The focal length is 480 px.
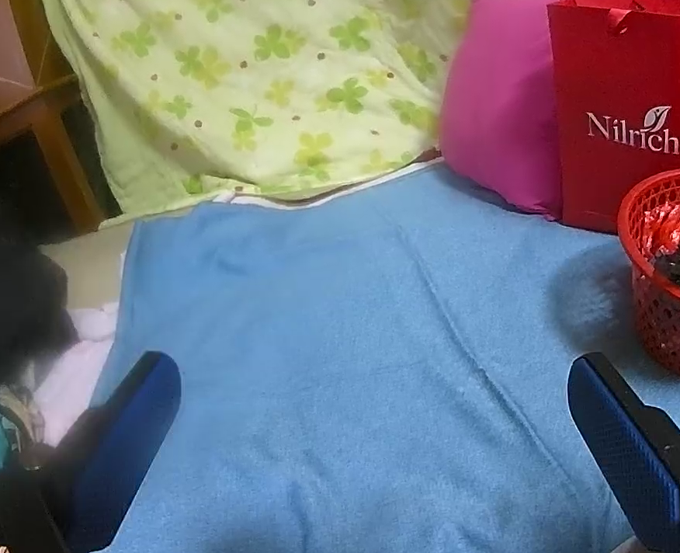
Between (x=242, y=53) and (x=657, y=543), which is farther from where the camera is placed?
(x=242, y=53)

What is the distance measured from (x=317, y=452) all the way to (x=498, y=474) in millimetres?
182

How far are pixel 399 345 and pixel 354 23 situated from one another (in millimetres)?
878

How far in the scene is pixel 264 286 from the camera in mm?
763

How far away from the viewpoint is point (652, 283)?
13.37 inches

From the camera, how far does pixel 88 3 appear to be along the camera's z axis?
95.7cm

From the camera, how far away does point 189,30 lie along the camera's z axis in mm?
1030

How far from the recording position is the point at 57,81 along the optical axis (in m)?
0.97

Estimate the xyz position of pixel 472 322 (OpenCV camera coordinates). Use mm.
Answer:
(156, 57, 551)

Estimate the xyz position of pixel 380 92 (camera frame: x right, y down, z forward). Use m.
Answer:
(0.097, -0.448, 1.098)

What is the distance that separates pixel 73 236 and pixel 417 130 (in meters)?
0.91

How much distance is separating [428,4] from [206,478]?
998mm

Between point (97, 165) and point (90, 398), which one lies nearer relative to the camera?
point (90, 398)

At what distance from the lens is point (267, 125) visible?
108.8 cm

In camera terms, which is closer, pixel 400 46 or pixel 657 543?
pixel 657 543

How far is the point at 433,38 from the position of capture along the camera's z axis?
984 millimetres

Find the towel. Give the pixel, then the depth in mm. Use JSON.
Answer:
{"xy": [357, 326], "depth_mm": 615}

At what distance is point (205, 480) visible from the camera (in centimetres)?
46.5
